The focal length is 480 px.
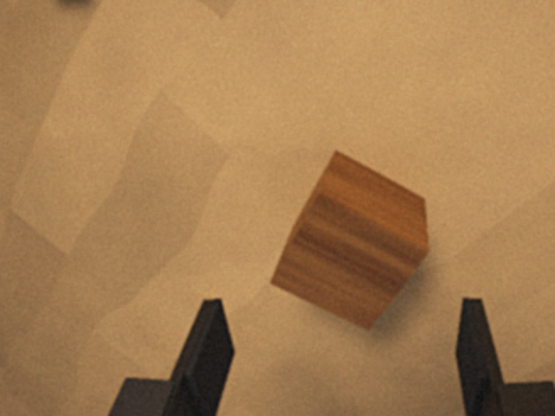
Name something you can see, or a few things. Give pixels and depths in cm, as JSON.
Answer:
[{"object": "cube", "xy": [353, 243], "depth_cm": 15.3}]

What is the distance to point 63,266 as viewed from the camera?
246 mm

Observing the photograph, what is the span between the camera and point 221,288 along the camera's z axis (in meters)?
0.227

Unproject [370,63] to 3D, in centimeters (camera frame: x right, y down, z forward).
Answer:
(3.1, -5.2, 16.4)

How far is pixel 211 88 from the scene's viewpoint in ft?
0.599

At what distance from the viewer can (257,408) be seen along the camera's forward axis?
10.41 inches

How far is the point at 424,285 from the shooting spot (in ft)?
0.658

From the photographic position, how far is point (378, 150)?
0.178m

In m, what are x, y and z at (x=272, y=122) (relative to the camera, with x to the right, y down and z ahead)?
(-0.002, -0.033, 0.183)

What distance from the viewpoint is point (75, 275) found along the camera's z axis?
247 mm

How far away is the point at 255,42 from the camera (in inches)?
6.72
